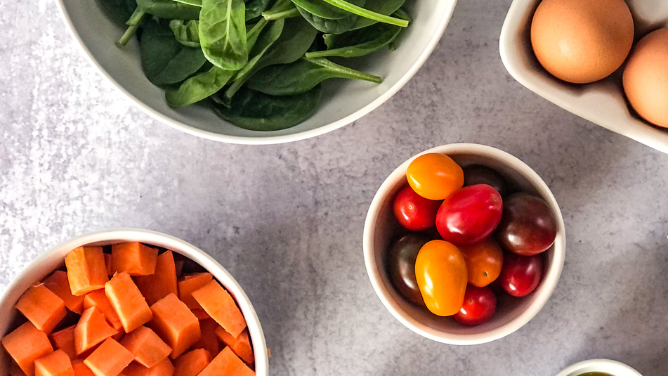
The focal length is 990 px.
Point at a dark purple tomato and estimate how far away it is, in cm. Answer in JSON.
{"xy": [406, 266], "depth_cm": 44.5}
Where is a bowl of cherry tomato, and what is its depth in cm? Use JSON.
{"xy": [464, 243], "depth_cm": 43.7}
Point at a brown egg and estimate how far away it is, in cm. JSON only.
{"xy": [581, 31], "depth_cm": 41.1}
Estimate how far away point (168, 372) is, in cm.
44.1
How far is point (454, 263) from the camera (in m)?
0.425
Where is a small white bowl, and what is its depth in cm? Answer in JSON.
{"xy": [448, 325], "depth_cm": 45.1}
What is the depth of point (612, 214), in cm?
48.6
